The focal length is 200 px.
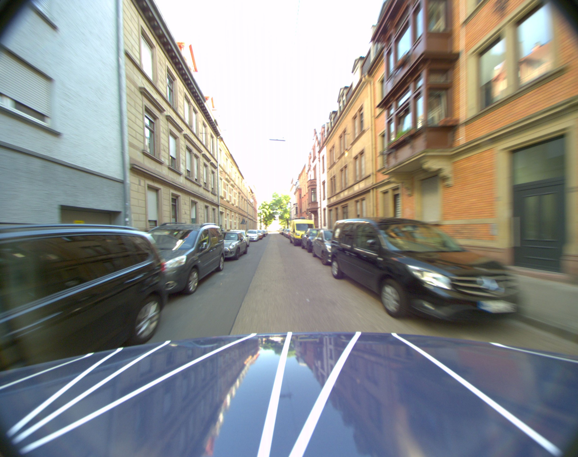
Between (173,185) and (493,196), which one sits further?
(173,185)

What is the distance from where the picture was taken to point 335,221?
21465 mm

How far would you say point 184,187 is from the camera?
12711mm

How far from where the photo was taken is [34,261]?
1711mm

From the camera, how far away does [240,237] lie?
468 inches

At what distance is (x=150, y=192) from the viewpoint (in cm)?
962

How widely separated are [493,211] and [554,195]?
4.01ft

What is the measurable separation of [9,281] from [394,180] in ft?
35.0

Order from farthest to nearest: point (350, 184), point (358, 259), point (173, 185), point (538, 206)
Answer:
point (350, 184)
point (173, 185)
point (538, 206)
point (358, 259)

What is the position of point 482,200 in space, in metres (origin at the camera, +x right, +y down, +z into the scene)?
(5.90, -0.91, 6.22)

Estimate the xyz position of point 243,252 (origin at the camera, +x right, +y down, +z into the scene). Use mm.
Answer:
(-2741, 1269, 11976)

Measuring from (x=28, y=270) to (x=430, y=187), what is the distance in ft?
35.1

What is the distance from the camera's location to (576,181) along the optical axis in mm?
4267

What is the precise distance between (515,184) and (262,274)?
7987 mm

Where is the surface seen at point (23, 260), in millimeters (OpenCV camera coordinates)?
(-2151, 240, 1637)

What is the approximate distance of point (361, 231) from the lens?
15.2ft

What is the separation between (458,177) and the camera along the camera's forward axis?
23.0 feet

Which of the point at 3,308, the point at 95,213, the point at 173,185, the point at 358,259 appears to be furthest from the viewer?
the point at 173,185

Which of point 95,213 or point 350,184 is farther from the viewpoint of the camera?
point 350,184

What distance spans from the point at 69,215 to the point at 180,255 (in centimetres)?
404

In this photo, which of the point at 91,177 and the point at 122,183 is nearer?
the point at 91,177

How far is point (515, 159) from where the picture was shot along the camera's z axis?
5.61 metres

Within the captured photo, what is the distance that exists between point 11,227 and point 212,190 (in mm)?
15853
